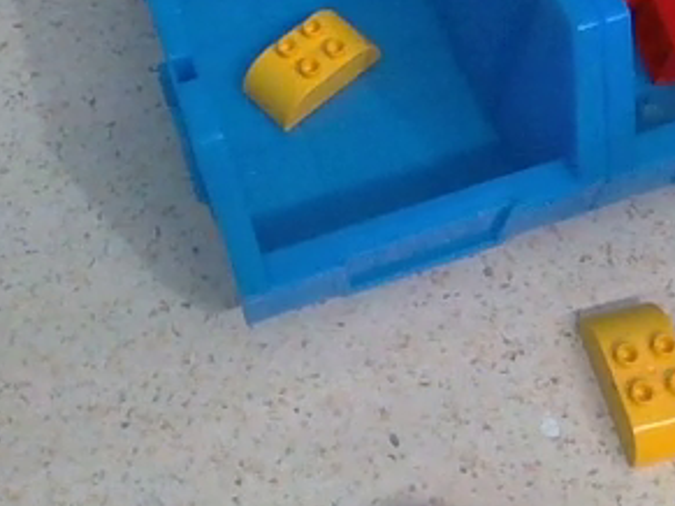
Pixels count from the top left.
* **closest to lens, the spot at pixel x=126, y=70 or the blue tray @ x=369, y=242:** the blue tray @ x=369, y=242
* **Euclidean distance the blue tray @ x=369, y=242 to the spot at pixel x=126, y=70:** 178 mm
* **the spot at pixel x=156, y=219 → the spot at pixel x=374, y=240 length:** 119 mm
* **camera range to the spot at pixel x=100, y=486:** 365 mm
